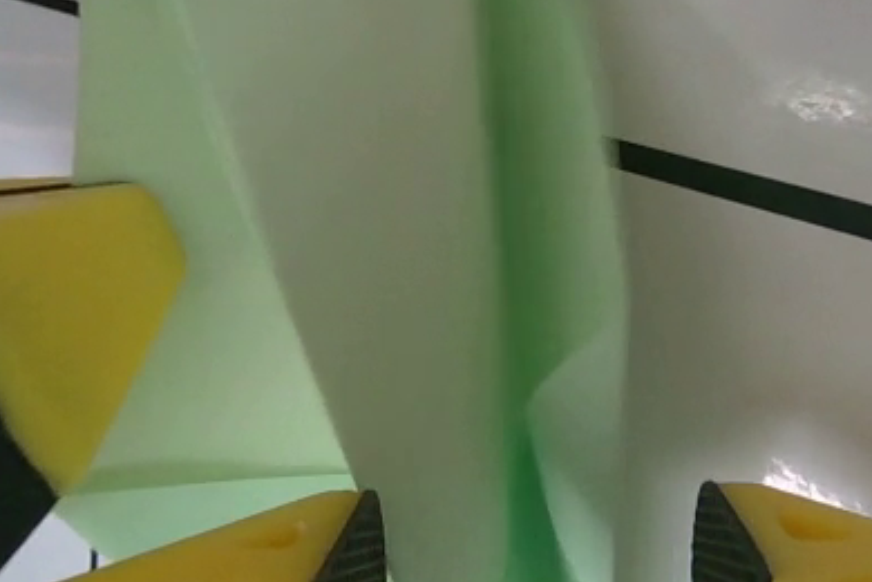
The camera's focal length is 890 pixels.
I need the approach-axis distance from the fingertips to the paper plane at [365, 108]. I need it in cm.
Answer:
Roughly 3.8 centimeters ahead of the tips.
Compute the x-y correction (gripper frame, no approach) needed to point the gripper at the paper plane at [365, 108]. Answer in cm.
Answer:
Go 2.2 centimeters left and 3.3 centimeters up.
